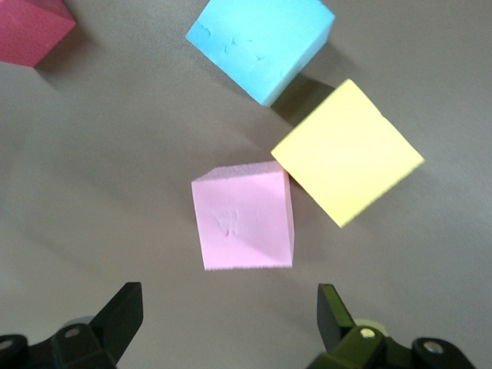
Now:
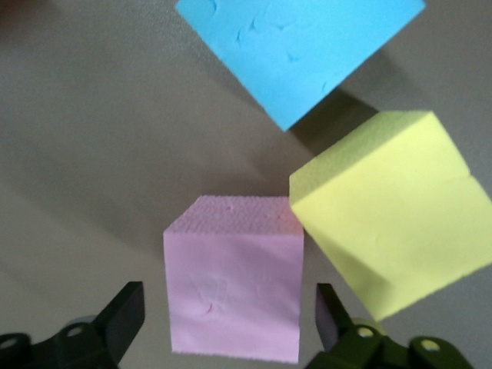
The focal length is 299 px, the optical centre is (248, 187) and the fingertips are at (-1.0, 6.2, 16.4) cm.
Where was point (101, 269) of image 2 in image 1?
[148, 238]
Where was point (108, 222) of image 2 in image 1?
[149, 198]
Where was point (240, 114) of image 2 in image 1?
[237, 103]
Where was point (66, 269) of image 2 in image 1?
[121, 241]
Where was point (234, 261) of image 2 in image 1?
[239, 196]
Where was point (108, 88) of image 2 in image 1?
[142, 97]
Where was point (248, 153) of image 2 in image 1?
[246, 131]
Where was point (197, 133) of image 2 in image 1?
[208, 121]
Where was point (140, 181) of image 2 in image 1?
[170, 163]
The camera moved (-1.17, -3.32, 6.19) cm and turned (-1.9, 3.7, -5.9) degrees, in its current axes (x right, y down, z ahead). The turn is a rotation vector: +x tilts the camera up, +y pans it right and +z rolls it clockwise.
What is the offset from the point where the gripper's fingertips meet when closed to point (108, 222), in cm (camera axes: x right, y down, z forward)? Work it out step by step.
Match in image 1: (149, 198)
Lens distortion: small
Without the rotation = (149, 198) rotated by (1.9, -3.7, 5.9) degrees = (127, 177)
Parallax in y = 177 - 222 = -45 px
Pixels from centre = 177 - 187 = -10 px
Depth = (focal length × move down - pixels from centre × move ahead) / parallax = (299 × (-3.32) - (-10) × 6.19) / (-45) = (-992.68 - (-61.9)) / (-45) = -930.78 / (-45) = 20.7 cm
Right of the camera = (x - centre x) × depth / focal length = (108 - 248) × 20.7 / 299 = -9.7 cm
Down from the camera = (y - centre y) × depth / focal length = (222 - 187) × 20.7 / 299 = 2.4 cm
Offset = (right, down, depth) - fingertips = (-9.7, 2.4, 20.7) - (-1.0, 6.2, 16.4) = (-8.7, -3.8, 4.3) cm
Is that point where the fingertips would close? no
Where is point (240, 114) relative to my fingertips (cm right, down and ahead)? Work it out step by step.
Match in image 1: (237, 103)
Lens distortion: small
Without the rotation = (237, 103) rotated by (1.9, -3.7, 5.9) degrees = (227, 90)
Parallax in y = 90 - 114 = -24 px
Pixels from centre = 90 - 187 = -97 px
Depth = (focal length × move down - pixels from centre × move ahead) / parallax = (299 × (-3.32) - (-97) × 6.19) / (-24) = (-992.68 - (-600.43)) / (-24) = -392.25 / (-24) = 16.3 cm
Right of the camera = (x - centre x) × depth / focal length = (240 - 248) × 16.3 / 299 = -0.4 cm
Down from the camera = (y - centre y) × depth / focal length = (114 - 187) × 16.3 / 299 = -4.0 cm
Offset = (right, down, depth) - fingertips = (-0.4, -4.0, 16.3) - (-1.0, 6.2, 16.4) = (0.6, -10.2, -0.1) cm
Is that point where the fingertips would close? no
